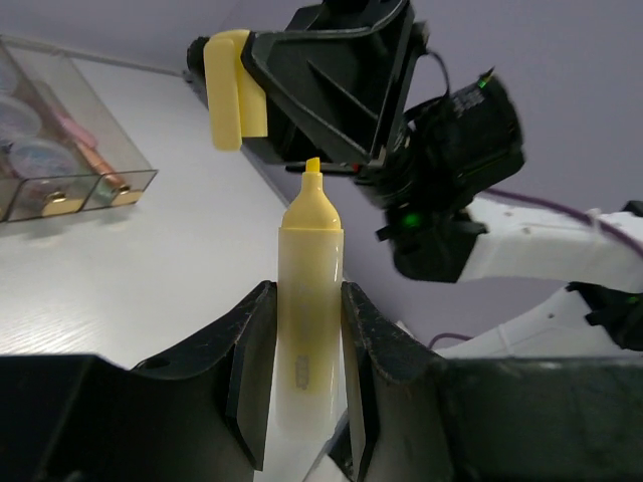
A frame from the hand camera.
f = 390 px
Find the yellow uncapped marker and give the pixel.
(310, 271)
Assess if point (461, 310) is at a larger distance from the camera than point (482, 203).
yes
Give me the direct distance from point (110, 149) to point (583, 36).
~27.9 in
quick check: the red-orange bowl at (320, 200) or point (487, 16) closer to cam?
red-orange bowl not visible
